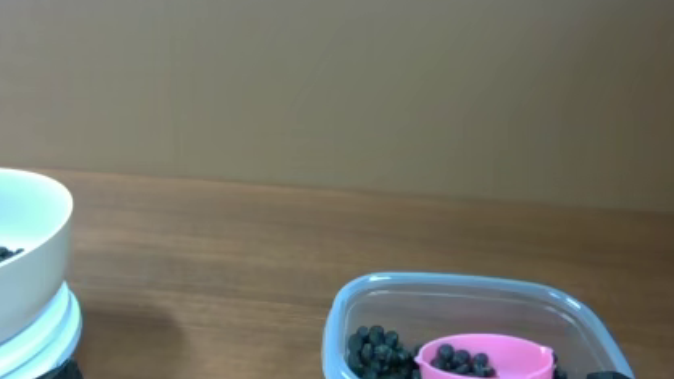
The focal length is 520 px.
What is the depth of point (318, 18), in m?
0.556
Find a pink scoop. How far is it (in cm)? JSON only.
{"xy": [518, 357], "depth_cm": 31.9}
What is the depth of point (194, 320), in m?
0.402
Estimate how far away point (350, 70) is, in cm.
57.8
